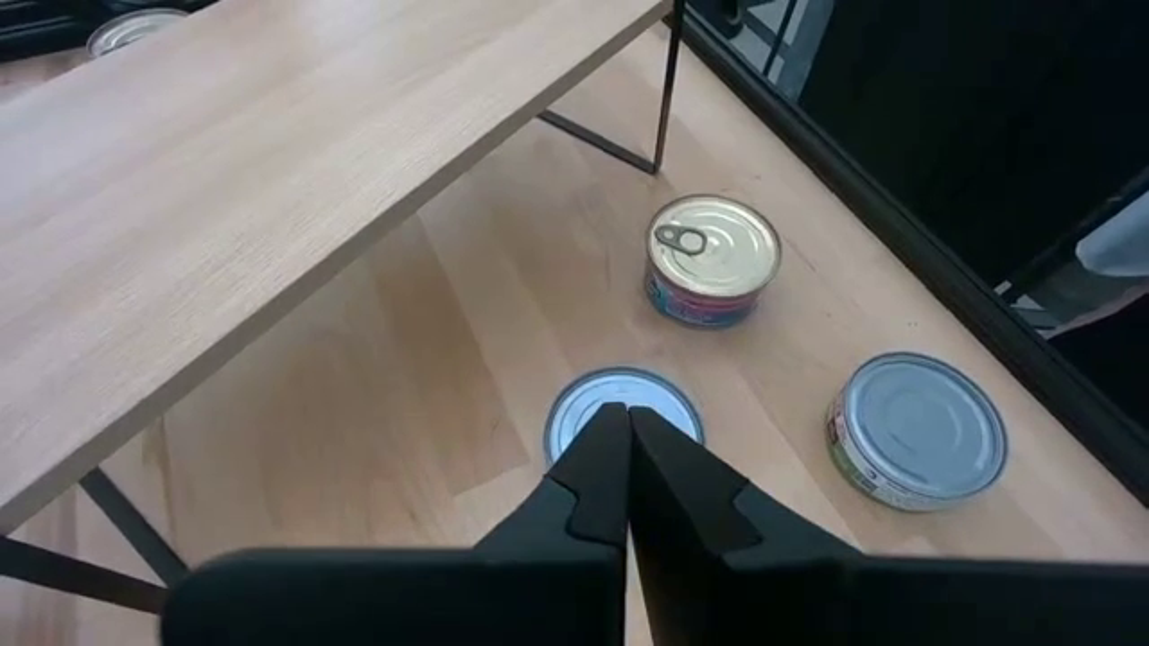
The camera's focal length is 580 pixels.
check: width of the pull-tab tin at pixel (713,257) < 10 cm? True or false?
true
Can you tell me whether the grey-topped tin at pixel (920,427) or the pull-tab tin at pixel (713,257) is closer to the camera?
the grey-topped tin
How far is the pull-tab tin at pixel (713,257) to the blue-topped tin at pixel (620,381) in cm?
10.2 cm
